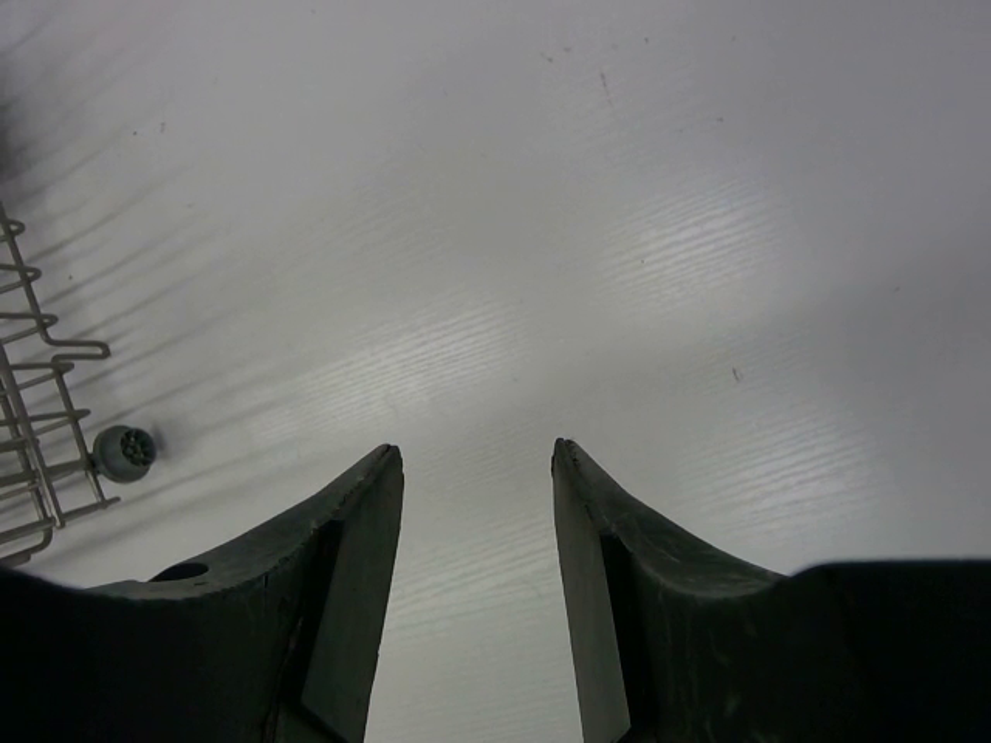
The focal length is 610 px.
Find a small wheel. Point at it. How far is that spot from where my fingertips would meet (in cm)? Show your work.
Where the fingertips would meet: pixel (477, 455), depth: about 14.9 cm
Small wheel: pixel (126, 452), depth: about 35.8 cm
Ahead = object depth - fingertip depth = 35.8 - 14.9 = 20.9 cm
Right of the fingertips: about -21.5 cm
Down from the fingertips: about 2.6 cm
Total distance = sqrt(ahead^2 + right^2 + down^2) = sqrt(20.9^2 + (-21.5)^2 + 2.6^2) = 30.1 cm
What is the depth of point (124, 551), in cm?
40.8
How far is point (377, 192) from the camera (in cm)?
34.8
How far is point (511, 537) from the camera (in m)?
0.350
